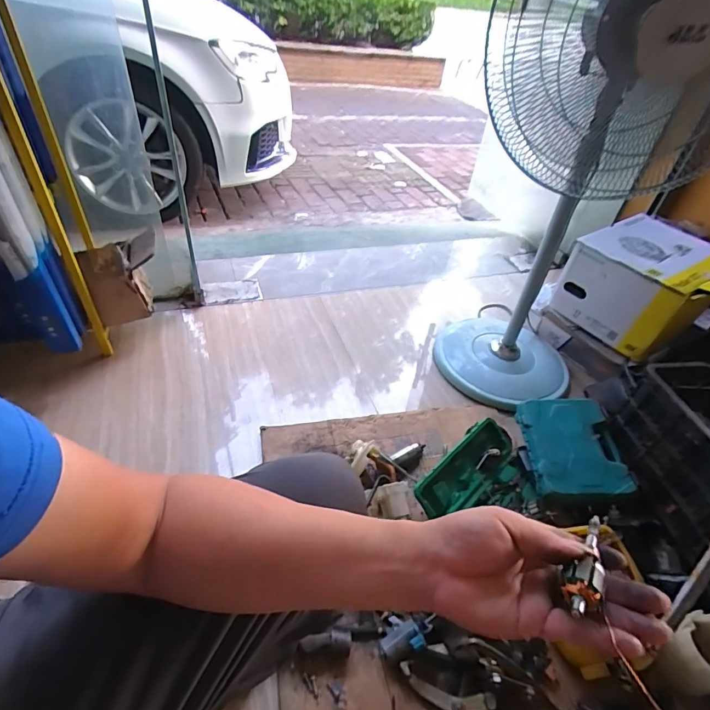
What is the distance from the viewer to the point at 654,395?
2.901 feet

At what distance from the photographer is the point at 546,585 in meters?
0.287

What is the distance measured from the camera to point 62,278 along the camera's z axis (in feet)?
3.086

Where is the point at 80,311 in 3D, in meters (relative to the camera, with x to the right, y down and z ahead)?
(-0.669, -0.106, 1.013)

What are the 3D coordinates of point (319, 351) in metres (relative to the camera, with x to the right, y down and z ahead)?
(-0.108, -0.010, 1.243)

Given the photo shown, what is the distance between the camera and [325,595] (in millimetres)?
301

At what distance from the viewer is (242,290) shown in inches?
56.64

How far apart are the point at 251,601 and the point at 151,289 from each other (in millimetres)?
1087

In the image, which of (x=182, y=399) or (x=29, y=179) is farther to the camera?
(x=182, y=399)

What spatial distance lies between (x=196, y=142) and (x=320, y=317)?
3.937 ft

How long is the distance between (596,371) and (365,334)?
0.724 meters

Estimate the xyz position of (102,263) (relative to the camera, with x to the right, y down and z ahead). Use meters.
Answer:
(-0.630, -0.227, 1.040)

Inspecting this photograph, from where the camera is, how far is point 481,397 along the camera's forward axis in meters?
1.165

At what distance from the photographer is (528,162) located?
3.021ft

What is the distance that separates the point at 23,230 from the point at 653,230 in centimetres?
160.4

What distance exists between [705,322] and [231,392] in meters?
1.447

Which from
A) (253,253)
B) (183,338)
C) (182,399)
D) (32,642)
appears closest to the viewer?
(32,642)

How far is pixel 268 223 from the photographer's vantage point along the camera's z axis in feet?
7.108

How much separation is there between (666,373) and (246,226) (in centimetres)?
185.7

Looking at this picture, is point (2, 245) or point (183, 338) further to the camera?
point (183, 338)

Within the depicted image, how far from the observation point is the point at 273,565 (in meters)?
0.301

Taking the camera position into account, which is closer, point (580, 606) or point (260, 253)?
point (580, 606)

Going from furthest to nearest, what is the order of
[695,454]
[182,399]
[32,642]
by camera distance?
[182,399] > [695,454] > [32,642]
